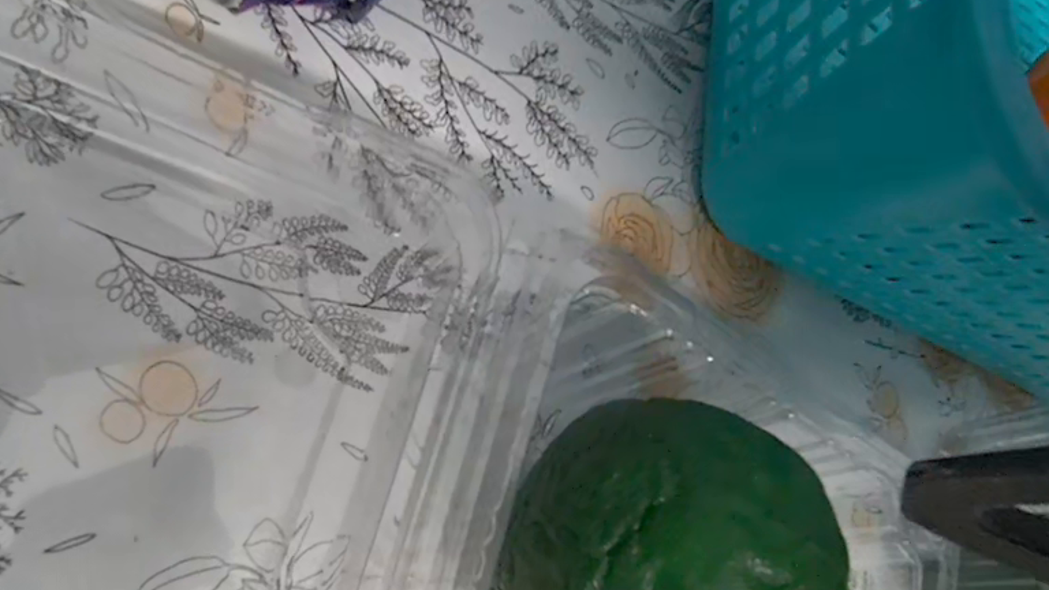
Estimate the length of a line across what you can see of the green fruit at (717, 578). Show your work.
Physical size: about 6.7 cm
Edge pixels: (500, 569), (847, 584)
Size in the image = sqrt((847 - 500)^2 + (584 - 569)^2) = 347 px
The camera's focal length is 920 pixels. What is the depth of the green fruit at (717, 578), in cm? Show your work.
Distance from the camera = focal length * physical size / size in the image = 920 * 6.7 / 347 = 17.8 cm
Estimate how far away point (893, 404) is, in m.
0.308
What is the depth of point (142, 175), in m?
0.190
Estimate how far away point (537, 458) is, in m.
0.208
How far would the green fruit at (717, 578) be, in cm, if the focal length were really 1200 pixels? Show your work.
Distance from the camera = focal length * physical size / size in the image = 1200 * 6.7 / 347 = 23.2 cm
